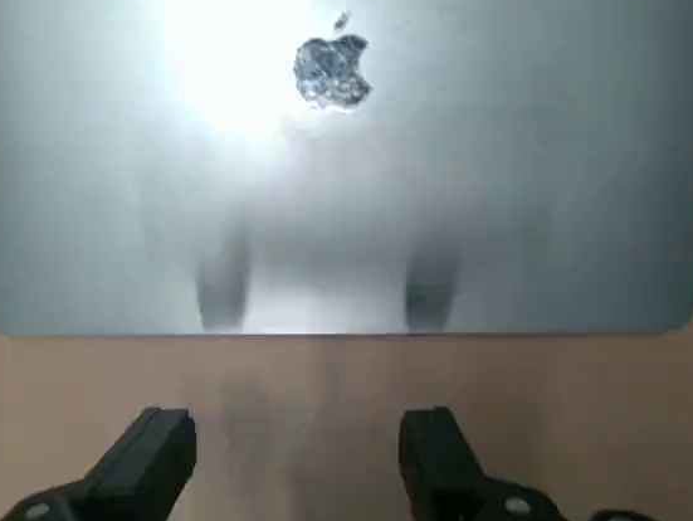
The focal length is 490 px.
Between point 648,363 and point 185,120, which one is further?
point 648,363

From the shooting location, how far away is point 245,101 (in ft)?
0.617

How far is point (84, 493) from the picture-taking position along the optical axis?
9.4 centimetres

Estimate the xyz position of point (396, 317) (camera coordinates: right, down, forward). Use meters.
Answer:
(0.021, 0.024, 0.207)

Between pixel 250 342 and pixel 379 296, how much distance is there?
59 mm

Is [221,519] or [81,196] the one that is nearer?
[81,196]

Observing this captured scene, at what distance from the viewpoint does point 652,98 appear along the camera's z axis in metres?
0.193

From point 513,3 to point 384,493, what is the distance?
8.43 inches

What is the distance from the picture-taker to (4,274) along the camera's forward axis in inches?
7.93

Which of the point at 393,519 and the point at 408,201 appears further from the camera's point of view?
the point at 393,519

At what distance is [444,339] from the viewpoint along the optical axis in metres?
0.212

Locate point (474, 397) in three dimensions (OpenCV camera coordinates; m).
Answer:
(0.057, 0.061, 0.217)

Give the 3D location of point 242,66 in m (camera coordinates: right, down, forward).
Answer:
(-0.040, -0.075, 0.186)

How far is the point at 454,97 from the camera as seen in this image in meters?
0.190

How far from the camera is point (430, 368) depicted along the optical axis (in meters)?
0.214

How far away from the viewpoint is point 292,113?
190 millimetres

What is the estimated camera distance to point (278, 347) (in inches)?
8.30

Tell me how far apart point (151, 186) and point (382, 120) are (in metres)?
0.096

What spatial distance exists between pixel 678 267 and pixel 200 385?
0.689 feet

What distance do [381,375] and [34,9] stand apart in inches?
7.94

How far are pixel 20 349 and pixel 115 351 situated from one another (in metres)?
0.043
